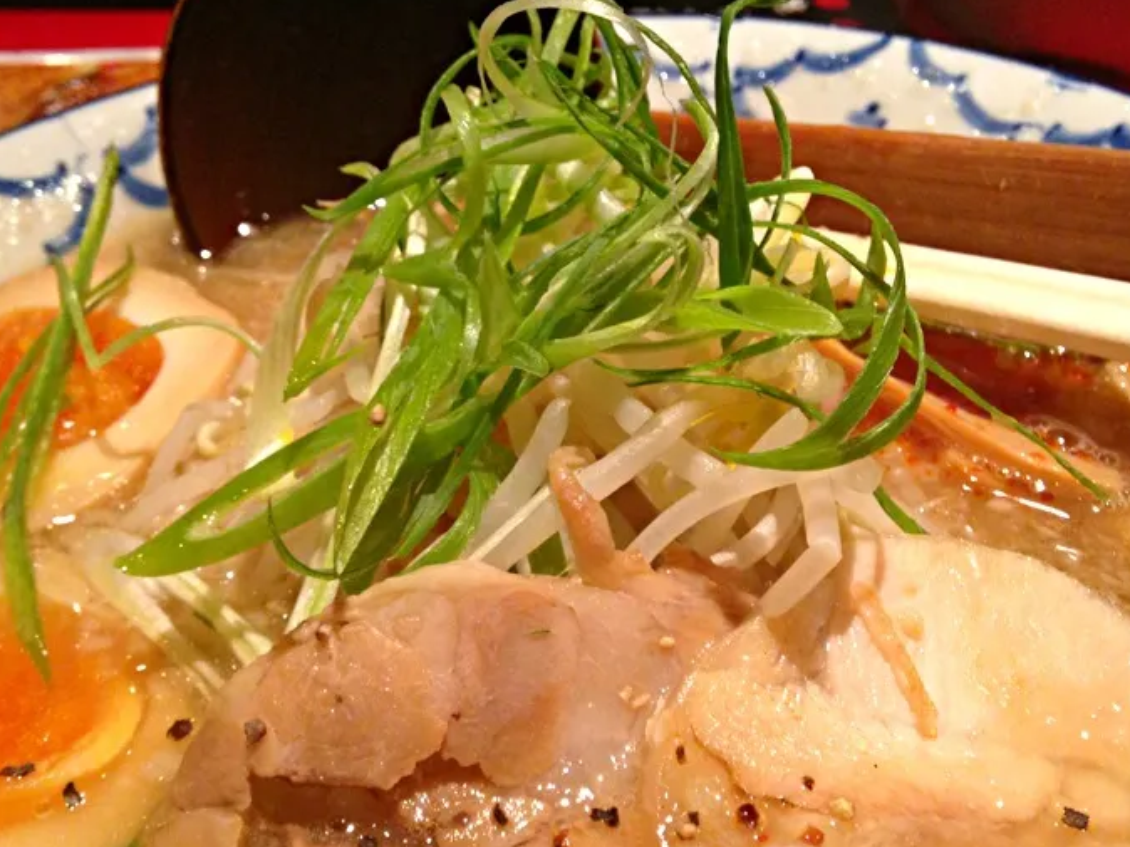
Camera distance of the soft-boiled egg half at x=89, y=403? Answer in inches. Roughly is fine. Number only. Answer: 8
Measure the soft-boiled egg half at x=89, y=403 to the shredded green onion at x=528, y=292, straight line. Answer in inches. Roughly is fine. Number only. Answer: 3
How distant is the spot at x=485, y=671 from the spot at x=248, y=260? Answer in inches. Roughly is fine. Number only. Answer: 4
Tell which is farther away: the spot at x=248, y=260 or the spot at x=911, y=648. Answer: spot at x=248, y=260
